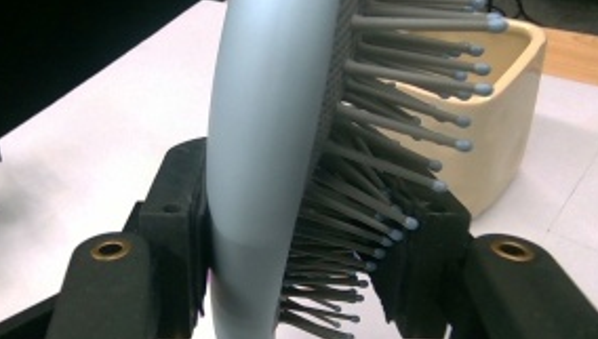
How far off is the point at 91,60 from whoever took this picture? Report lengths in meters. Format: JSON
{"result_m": 1.216}
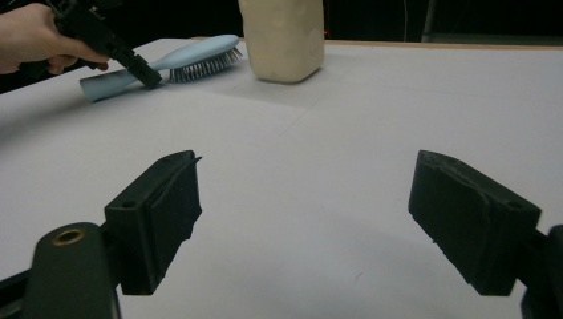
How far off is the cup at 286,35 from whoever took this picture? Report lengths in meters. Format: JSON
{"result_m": 0.317}
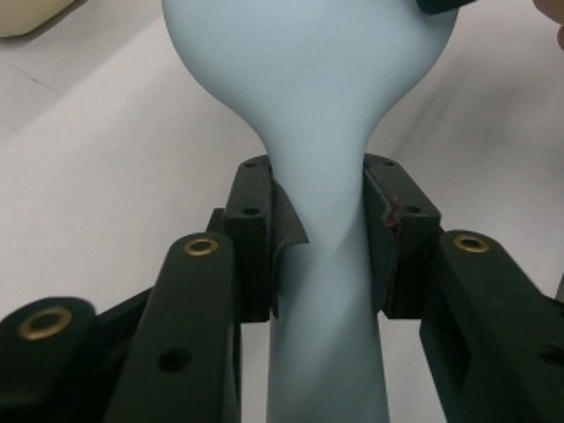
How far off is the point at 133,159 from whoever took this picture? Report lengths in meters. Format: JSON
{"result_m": 0.201}
